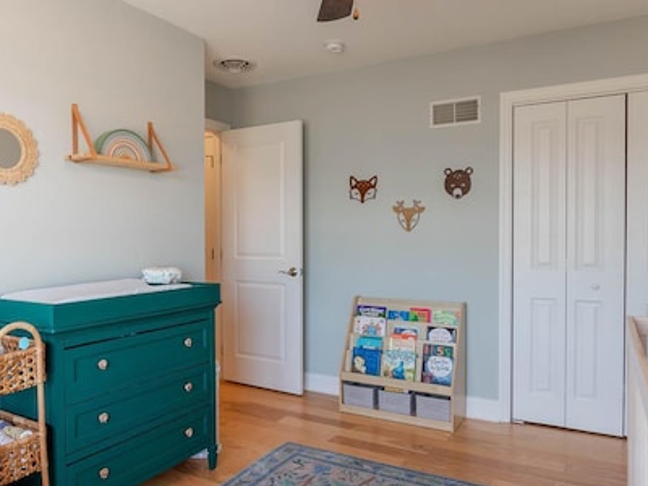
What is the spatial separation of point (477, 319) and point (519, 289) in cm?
33

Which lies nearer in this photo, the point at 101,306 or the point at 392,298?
the point at 101,306

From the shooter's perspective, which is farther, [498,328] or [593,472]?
[498,328]

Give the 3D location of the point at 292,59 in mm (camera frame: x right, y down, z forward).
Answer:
(-218, -1237, 3542)

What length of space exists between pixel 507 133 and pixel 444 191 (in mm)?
515

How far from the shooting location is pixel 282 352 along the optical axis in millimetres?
3902

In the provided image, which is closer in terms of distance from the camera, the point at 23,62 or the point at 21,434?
the point at 21,434

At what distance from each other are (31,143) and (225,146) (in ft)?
6.46

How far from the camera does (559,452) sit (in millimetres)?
2937

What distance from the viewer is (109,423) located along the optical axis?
2.05 metres

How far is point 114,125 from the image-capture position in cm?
257

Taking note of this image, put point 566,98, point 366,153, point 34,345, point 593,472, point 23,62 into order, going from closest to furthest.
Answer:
point 34,345
point 23,62
point 593,472
point 566,98
point 366,153

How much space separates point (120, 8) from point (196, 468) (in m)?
2.34

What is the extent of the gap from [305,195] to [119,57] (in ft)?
5.74

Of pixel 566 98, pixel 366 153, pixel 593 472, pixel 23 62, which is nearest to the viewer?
pixel 23 62

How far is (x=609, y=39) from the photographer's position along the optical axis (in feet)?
10.0

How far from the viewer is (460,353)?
11.1 feet

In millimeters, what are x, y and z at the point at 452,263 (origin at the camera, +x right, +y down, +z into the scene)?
(833, 132, 3507)

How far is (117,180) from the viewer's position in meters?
2.60

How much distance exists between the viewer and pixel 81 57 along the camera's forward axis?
240 cm

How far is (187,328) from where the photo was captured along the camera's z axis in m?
2.42

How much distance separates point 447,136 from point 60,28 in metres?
2.33

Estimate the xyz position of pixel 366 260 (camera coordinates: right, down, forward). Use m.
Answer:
(0.30, 0.12, 3.77)
